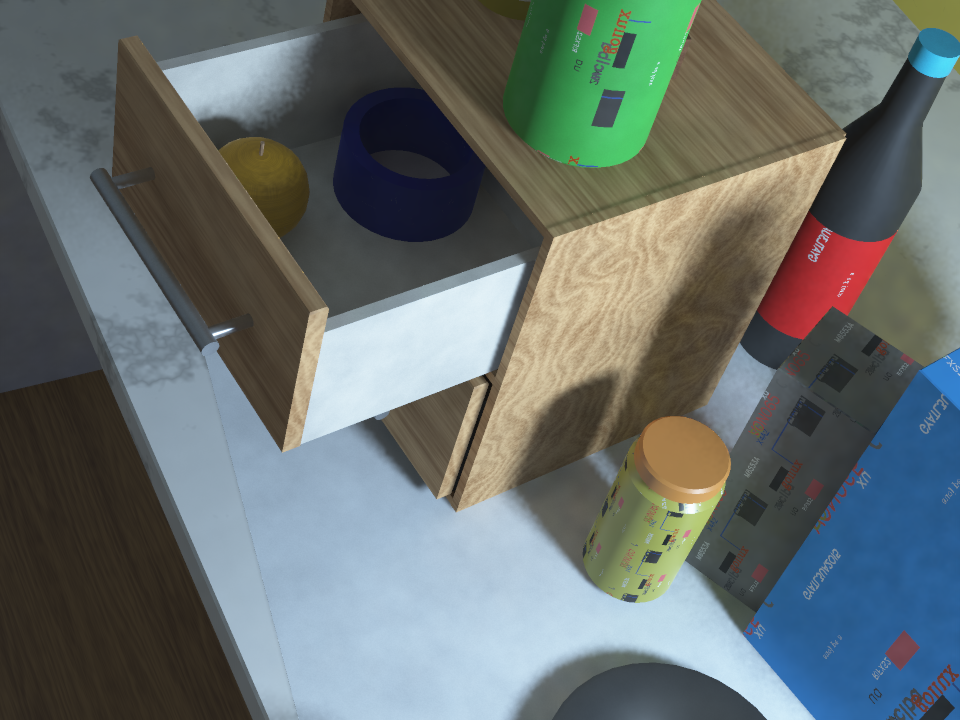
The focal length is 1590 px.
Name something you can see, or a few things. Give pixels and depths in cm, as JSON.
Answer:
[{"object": "box", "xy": [799, 453], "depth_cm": 98.3}]

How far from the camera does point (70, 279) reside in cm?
116.9

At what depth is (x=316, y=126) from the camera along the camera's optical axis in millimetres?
1074

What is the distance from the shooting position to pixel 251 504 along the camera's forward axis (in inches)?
41.84

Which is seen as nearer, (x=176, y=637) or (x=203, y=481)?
(x=203, y=481)

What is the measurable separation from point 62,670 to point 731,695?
0.918m

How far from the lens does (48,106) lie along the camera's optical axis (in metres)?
1.259

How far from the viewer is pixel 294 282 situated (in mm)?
837

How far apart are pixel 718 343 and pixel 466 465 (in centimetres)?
20.9

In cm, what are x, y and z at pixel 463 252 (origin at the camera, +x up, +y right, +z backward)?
(7.1, -1.1, -104.9)

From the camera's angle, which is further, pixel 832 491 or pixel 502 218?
pixel 502 218

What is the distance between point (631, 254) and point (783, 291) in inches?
10.83

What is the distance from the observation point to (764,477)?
101.3 cm

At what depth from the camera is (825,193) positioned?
1121mm

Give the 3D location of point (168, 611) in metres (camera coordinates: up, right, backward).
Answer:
(-0.281, -0.348, -1.775)

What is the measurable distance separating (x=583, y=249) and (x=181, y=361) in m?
0.350

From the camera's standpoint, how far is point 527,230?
1064 mm

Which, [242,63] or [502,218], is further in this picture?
[502,218]
